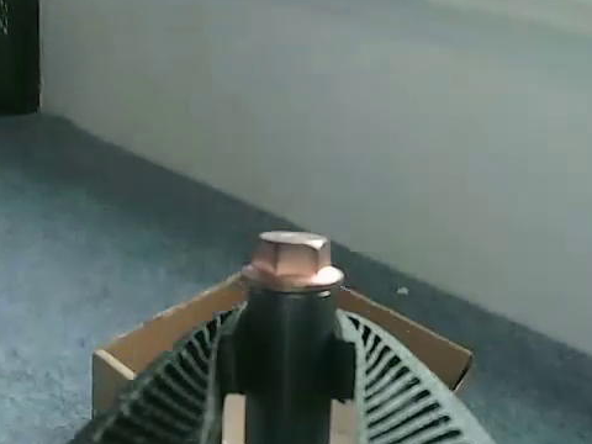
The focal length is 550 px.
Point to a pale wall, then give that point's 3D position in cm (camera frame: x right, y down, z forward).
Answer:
(471, 163), at (14.5, -4.8, 45.1)

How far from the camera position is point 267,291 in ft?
0.37

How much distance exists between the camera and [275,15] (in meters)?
0.51

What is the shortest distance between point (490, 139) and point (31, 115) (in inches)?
23.07

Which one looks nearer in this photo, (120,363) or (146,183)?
(120,363)

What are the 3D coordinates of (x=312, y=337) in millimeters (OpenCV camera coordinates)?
(3, 23, 113)

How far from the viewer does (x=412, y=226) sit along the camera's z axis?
1.628 feet

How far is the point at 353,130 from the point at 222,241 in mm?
157

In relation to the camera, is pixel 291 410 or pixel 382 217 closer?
pixel 291 410

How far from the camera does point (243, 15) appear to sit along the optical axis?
53.4 cm

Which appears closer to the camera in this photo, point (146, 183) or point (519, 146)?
point (519, 146)

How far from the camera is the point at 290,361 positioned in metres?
0.11

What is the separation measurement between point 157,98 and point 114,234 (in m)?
0.20

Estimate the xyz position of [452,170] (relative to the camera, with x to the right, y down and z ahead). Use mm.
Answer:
(131, -43, 462)

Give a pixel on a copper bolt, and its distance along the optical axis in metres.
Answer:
(292, 260), 0.112 metres

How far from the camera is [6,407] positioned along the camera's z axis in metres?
0.31

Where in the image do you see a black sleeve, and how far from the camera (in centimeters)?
(289,366), 11.3 centimeters

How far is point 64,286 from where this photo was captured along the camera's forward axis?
16.28 inches

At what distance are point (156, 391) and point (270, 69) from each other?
47.2cm

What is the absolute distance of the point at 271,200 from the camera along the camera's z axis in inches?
22.71
